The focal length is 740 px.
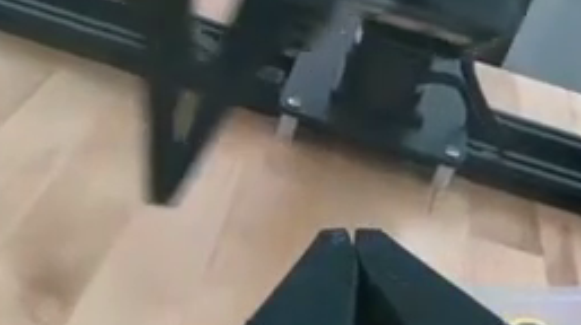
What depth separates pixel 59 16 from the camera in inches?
19.58

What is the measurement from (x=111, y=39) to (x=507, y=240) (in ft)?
0.937

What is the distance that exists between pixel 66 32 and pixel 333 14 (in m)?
0.311

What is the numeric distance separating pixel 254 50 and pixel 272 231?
18.7 centimetres

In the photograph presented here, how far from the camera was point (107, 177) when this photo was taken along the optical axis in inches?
15.87

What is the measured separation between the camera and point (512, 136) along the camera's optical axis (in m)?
0.515

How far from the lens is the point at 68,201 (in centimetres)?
38.1

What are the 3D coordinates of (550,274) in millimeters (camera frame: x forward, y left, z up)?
(431, -153, -65)

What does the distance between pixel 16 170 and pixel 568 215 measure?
1.133 feet

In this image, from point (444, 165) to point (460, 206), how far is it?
1.08 inches

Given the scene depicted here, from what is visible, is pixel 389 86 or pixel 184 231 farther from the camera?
pixel 389 86

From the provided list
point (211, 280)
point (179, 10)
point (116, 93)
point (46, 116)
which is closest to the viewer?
point (179, 10)

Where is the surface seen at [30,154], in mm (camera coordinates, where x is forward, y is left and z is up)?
(403, 143, 5)

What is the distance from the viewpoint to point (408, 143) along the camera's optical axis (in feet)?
1.530

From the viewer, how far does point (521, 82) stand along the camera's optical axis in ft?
2.047

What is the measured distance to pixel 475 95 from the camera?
0.533 metres

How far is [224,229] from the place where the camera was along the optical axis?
0.395 metres

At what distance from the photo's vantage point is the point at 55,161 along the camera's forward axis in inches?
15.93

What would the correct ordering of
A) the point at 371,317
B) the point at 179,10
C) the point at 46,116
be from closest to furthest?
1. the point at 371,317
2. the point at 179,10
3. the point at 46,116

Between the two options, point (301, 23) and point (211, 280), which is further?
point (211, 280)

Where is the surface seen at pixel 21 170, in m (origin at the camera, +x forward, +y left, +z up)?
(0.391, 0.144, -0.004)

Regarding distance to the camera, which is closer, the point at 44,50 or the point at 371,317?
the point at 371,317

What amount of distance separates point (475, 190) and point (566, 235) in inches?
2.47
